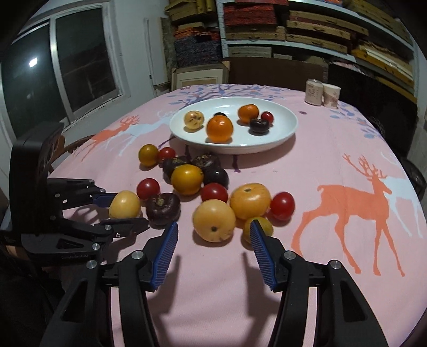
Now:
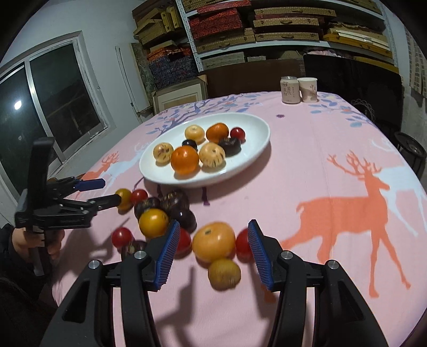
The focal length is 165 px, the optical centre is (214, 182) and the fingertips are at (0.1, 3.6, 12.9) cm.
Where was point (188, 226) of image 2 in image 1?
[224, 184]
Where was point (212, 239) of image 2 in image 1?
[251, 196]
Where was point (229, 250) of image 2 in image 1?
[264, 211]
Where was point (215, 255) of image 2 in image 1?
[254, 212]
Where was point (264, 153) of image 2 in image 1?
[290, 139]
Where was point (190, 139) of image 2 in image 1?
[222, 113]
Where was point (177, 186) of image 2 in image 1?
[210, 150]
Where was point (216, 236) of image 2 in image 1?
[255, 195]
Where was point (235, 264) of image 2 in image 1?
[271, 222]
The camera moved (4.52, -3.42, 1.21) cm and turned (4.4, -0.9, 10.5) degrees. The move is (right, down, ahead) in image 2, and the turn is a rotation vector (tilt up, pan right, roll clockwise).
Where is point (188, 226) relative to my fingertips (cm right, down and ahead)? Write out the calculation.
Match in image 1: (224, 184)
Lens distortion: small
Corrected for the turn = (224, 184) rotated by (-4.4, 0.9, -10.5) degrees = (228, 195)
Shift in x = 228 - 188 = 40 px
Pixels from centre = 228 - 214 = 14 px
Depth = (focal length · move right - pixels from centre · move ahead) / shift = (165 · 4.52 - 14 · 1.21) / 40 = (745.8 - 16.94) / 40 = 728.86 / 40 = 18.2 cm
Right of the camera ≈ -3.0 cm
Down from the camera ≈ 5.0 cm
From the fingertips = (right, down, depth) - fingertips = (-3.0, 5.0, 18.2) - (0.1, 3.6, 12.9) = (-3.1, 1.4, 5.3) cm
Would the fingertips close on that exact spot? no
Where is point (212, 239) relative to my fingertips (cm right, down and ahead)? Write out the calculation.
Match in image 1: (251, 196)
Lens distortion: small
Corrected for the turn = (251, 196) rotated by (-4.4, 0.9, -10.5) degrees = (257, 202)
Shift in x = 257 - 212 = 45 px
Pixels from centre = 257 - 214 = 43 px
Depth = (focal length · move right - pixels from centre · move ahead) / shift = (165 · 4.52 - 43 · 1.21) / 45 = (745.8 - 52.03) / 45 = 693.77 / 45 = 15.4 cm
Right of the camera ≈ -0.3 cm
Down from the camera ≈ 5.6 cm
From the fingertips = (right, down, depth) - fingertips = (-0.3, 5.6, 15.4) - (0.1, 3.6, 12.9) = (-0.4, 2.0, 2.5) cm
Would the fingertips close on that exact spot? no
